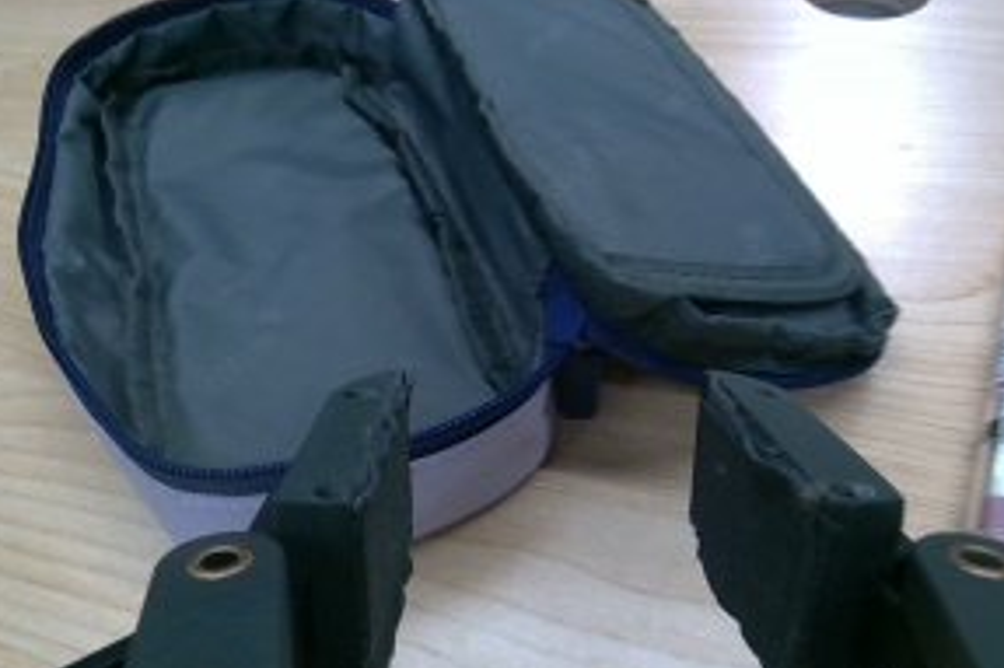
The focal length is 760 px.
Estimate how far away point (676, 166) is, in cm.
20.0
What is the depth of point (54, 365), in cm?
22.6
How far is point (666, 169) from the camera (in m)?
0.198
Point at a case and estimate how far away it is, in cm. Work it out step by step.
Location: (446, 183)
Edge pixels: (52, 354), (735, 103)
Apparent span = √((735 - 52)² + (354 - 103)²) = 728 px
Actual span ≈ 20.4 cm
Depth = focal length · actual span / apparent span = 760 · 20.4 / 728 = 21.3 cm
